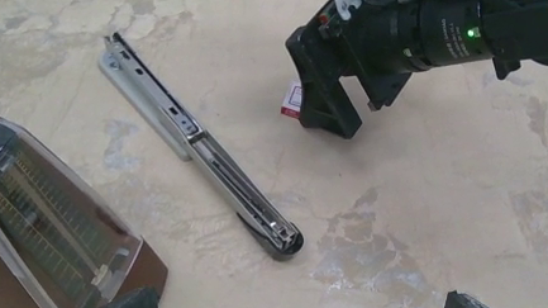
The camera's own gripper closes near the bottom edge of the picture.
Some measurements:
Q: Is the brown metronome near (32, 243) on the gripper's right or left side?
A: Left, I think.
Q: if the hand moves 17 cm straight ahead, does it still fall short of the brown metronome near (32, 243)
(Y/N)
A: N
